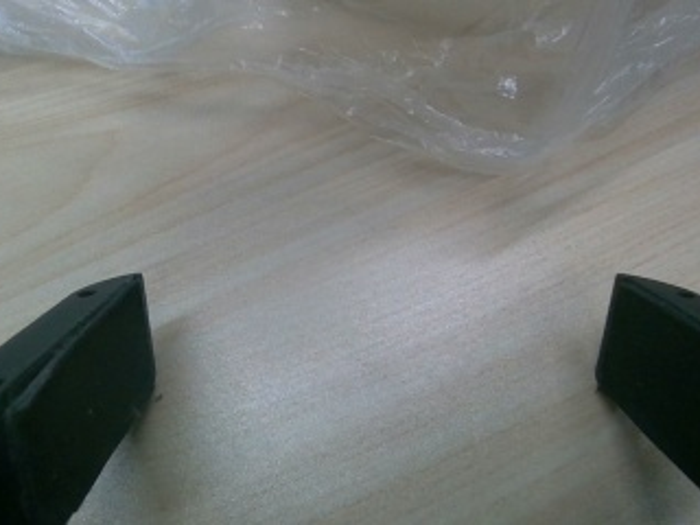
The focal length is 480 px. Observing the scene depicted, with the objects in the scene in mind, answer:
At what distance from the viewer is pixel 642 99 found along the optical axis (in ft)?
0.545

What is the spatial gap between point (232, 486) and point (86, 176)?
0.102 metres

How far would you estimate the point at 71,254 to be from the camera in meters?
0.129

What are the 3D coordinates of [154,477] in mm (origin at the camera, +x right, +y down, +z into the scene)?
(-39, 43, 91)

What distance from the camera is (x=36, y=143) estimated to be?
0.146 m

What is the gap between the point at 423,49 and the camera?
0.537 ft

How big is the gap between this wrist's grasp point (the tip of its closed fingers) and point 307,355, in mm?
24

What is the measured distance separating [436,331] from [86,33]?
153 mm

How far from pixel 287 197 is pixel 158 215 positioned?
0.126 feet

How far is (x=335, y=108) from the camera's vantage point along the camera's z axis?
157mm

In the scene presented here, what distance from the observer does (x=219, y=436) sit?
0.360 ft

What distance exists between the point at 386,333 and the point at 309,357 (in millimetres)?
21

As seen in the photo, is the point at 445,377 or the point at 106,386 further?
the point at 445,377

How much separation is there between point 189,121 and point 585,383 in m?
0.139

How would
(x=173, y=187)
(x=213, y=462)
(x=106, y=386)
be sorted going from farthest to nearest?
(x=173, y=187) > (x=213, y=462) > (x=106, y=386)

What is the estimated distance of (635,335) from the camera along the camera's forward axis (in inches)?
3.38

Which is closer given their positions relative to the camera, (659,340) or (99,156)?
(659,340)

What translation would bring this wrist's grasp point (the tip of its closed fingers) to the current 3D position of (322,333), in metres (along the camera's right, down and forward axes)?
(-0.012, 0.012, 0.010)

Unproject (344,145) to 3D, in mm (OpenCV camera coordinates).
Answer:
(-2, -37, 152)

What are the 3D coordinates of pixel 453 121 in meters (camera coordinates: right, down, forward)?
(0.033, -0.045, 0.152)

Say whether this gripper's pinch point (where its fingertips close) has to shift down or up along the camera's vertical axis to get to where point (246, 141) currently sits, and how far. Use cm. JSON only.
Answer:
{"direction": "up", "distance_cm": 4.6}

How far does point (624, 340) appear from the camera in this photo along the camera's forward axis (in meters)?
0.089

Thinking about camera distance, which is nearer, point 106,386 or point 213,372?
point 106,386

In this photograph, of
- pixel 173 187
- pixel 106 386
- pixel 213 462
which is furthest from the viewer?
pixel 173 187

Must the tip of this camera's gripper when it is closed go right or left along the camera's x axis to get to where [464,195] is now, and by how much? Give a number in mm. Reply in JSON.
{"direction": "right", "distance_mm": 30}

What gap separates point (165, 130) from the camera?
151 mm

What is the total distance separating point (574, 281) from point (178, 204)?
0.116 m
